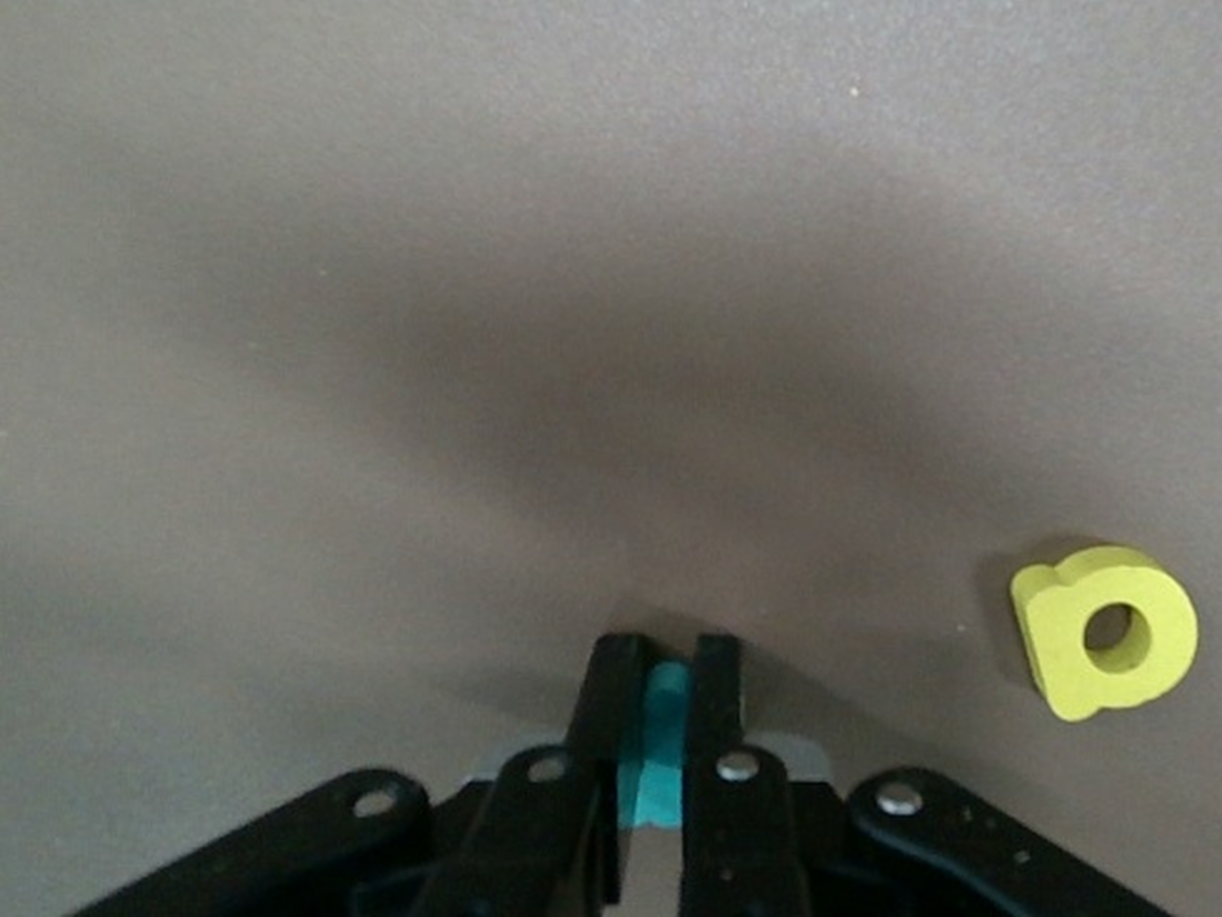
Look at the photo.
Q1. Work out how far the yellow letter is from the camera's viewpoint. (Unit: cm) No need to be exact.
A1. 15 centimetres

Q2. Is the width of the yellow letter above 5.3 centimetres? True or false?
A2. false

